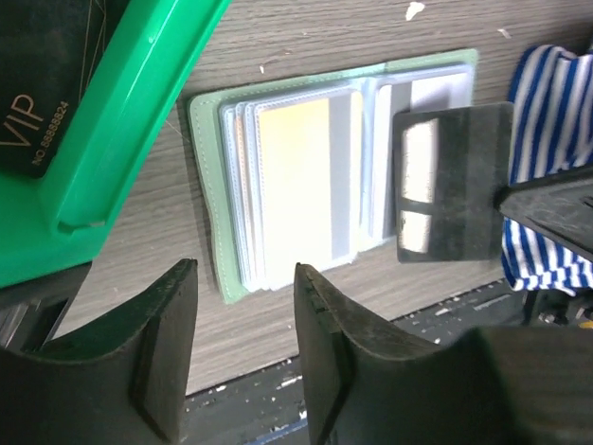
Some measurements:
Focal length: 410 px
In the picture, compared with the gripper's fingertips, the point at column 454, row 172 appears higher.
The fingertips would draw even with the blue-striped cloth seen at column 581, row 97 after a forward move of 111 millimetres.
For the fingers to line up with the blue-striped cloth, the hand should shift 182 millimetres right.
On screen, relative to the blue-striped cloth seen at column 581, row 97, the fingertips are lower.
